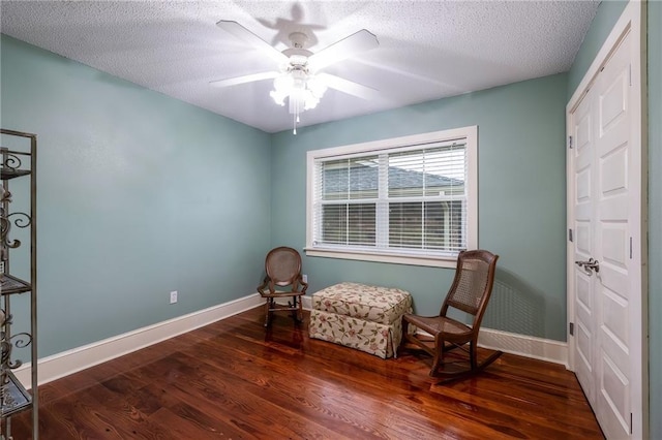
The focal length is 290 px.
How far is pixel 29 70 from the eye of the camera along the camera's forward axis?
6.58 ft

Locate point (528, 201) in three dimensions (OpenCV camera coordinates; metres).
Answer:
(1.70, -0.16, 2.49)

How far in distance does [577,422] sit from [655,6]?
6.83 ft

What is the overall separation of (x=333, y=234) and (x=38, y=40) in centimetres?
301

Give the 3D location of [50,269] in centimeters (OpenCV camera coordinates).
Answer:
(-204, 36, 210)

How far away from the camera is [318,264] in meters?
3.67

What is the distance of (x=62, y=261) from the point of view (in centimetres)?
217

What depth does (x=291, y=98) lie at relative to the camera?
79.0 inches

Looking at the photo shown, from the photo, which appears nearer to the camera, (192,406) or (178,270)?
(192,406)

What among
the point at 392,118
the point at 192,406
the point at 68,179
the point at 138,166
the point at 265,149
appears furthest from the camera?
the point at 265,149

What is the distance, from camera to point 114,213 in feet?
8.07

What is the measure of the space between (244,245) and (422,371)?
8.14ft

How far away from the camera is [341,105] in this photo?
308cm

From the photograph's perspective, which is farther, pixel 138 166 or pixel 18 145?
pixel 138 166

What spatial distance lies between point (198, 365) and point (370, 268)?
1912mm

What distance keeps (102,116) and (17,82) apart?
501 mm

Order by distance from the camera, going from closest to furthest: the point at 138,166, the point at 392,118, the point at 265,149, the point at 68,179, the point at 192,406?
the point at 192,406
the point at 68,179
the point at 138,166
the point at 392,118
the point at 265,149

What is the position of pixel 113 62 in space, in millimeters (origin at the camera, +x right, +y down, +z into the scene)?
(-1694, -1227, 2244)

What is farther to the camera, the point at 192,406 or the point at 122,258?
the point at 122,258

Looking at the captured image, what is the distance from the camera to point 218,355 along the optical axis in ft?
8.25

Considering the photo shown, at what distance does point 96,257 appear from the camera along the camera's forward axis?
2.36m

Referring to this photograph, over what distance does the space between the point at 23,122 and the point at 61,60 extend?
0.56 meters

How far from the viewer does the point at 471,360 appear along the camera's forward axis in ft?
7.34
